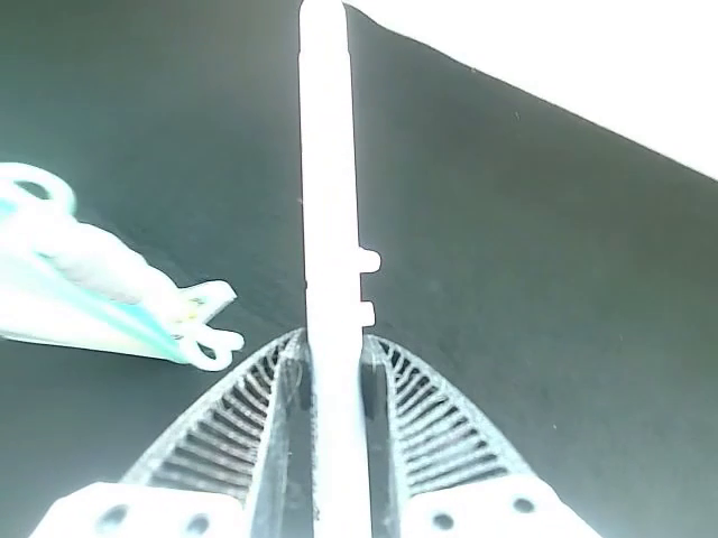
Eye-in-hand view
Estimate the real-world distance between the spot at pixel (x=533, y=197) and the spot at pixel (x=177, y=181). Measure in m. 0.281 meters
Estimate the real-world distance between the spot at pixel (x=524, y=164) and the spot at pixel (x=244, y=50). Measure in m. 0.274 meters
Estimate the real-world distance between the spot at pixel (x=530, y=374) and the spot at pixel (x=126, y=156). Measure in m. 0.336 meters
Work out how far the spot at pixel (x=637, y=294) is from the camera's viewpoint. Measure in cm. 37.4 centimeters
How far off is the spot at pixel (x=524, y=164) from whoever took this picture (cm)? 43.2 centimeters
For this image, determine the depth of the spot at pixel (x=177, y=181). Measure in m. 0.386 meters
